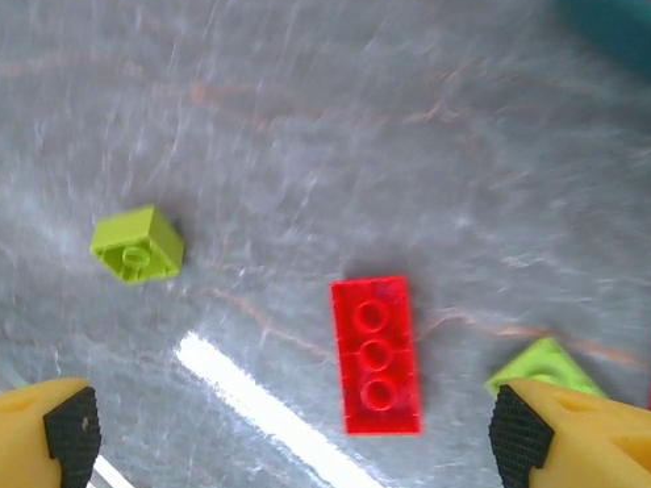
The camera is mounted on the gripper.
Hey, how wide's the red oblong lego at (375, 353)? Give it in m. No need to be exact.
about 0.03 metres
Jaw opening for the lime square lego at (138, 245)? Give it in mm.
about 44 millimetres
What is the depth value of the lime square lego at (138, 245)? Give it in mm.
about 244 millimetres
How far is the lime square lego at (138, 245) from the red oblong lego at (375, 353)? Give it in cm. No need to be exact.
about 12 centimetres
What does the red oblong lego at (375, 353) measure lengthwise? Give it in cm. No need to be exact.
about 6 centimetres
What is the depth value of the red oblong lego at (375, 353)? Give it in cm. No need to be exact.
about 22 centimetres
